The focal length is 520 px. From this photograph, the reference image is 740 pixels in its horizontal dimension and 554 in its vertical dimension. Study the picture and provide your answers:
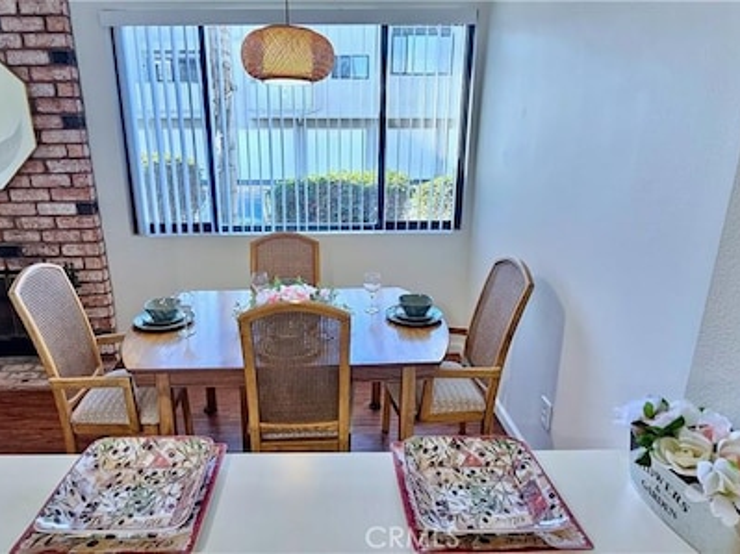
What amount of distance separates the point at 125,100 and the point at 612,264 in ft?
8.80

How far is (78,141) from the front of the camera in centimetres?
289

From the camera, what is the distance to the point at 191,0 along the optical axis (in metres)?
2.80

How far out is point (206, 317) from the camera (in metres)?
2.23

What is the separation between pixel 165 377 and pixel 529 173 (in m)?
1.77

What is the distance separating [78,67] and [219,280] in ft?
4.77

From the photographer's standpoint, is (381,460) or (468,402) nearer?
(381,460)

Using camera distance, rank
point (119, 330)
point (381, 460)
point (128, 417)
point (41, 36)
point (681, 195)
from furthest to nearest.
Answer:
point (119, 330) → point (41, 36) → point (128, 417) → point (681, 195) → point (381, 460)

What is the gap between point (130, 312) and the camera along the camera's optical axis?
3.28 m

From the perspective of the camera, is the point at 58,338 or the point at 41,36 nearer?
the point at 58,338

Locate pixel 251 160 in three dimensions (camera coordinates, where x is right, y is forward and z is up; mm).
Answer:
(-732, 3143, 714)

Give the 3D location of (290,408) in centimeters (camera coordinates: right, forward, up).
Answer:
(-28, 179, -46)

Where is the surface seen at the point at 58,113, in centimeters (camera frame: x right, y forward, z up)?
(-176, 283, 92)

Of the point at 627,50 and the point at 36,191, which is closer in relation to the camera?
the point at 627,50

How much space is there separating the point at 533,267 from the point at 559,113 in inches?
26.0

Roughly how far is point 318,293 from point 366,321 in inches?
9.4

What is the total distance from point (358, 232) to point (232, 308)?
121 centimetres

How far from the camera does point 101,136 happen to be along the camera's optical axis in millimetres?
2943

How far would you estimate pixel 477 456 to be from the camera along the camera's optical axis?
108 centimetres

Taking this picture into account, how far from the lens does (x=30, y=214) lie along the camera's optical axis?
2.97m

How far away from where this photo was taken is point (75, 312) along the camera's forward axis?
2117 millimetres

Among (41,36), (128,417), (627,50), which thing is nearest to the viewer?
(627,50)

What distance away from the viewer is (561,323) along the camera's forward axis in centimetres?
214
